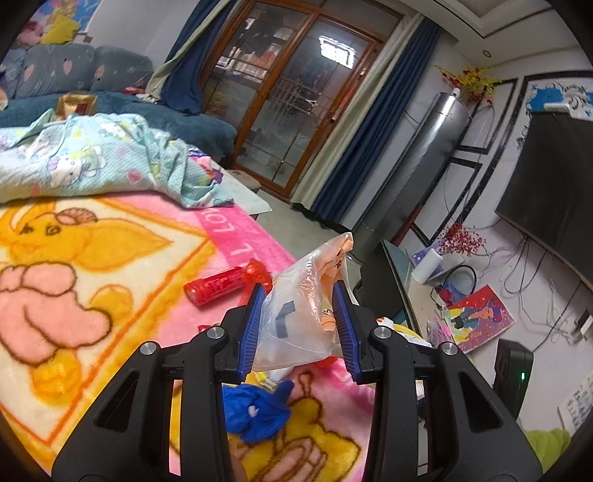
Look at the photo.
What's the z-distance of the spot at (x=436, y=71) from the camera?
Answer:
Roughly 1.575 m from the viewpoint.
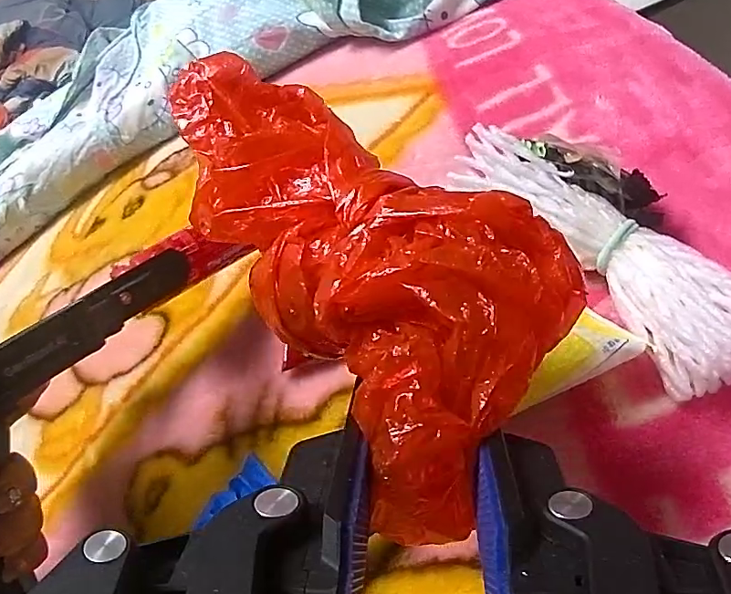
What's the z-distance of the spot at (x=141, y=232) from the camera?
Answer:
Roughly 0.427 m from the viewpoint.
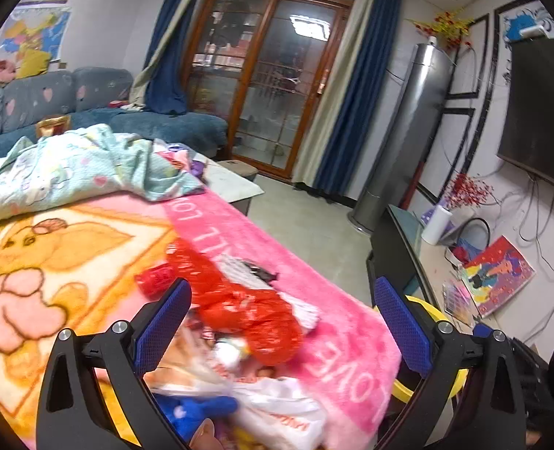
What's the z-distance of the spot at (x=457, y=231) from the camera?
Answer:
Roughly 0.974 m from the viewpoint.
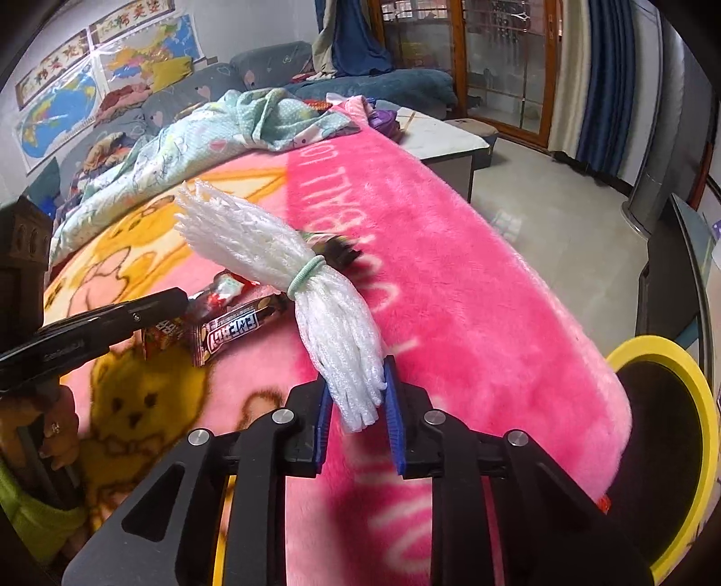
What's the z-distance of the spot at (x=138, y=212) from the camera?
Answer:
Roughly 0.367 m from the viewpoint.
